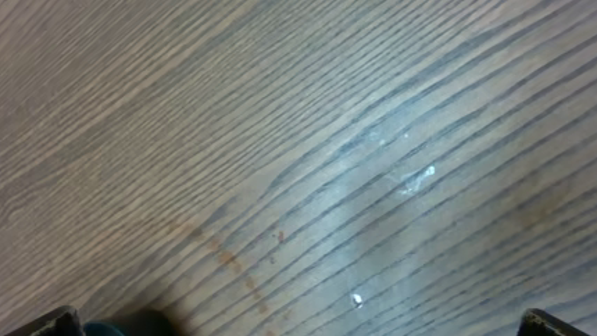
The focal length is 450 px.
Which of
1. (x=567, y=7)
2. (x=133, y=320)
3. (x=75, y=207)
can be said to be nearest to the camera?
(x=567, y=7)

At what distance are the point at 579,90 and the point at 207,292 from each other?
0.733 feet

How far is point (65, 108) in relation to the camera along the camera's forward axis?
302 millimetres

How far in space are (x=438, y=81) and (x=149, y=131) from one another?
0.568 feet

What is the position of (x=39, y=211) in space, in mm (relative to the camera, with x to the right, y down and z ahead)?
(-180, 30, 311)

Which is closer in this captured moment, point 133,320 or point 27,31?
point 133,320

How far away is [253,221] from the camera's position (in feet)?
0.85

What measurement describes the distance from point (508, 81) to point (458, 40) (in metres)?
0.03

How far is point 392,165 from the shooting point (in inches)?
9.18

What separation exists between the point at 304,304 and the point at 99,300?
0.14 meters

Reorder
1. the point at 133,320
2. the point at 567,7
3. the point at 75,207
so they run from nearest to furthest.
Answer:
the point at 567,7
the point at 133,320
the point at 75,207

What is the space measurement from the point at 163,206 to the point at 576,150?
0.23 m

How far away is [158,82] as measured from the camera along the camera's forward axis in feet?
0.91

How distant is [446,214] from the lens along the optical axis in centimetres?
22.5

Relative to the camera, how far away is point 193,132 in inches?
10.65

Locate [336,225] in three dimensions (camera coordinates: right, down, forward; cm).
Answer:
(2.0, 3.1, 24.3)

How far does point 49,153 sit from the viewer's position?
30.7 cm

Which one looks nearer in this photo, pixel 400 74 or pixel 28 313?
pixel 400 74

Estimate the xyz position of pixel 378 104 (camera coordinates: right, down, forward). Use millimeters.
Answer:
(41, -33, 235)

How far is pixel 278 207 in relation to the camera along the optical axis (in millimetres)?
254

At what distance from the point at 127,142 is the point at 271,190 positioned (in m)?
0.10

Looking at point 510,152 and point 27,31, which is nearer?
point 510,152

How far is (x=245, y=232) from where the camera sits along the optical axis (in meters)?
0.26
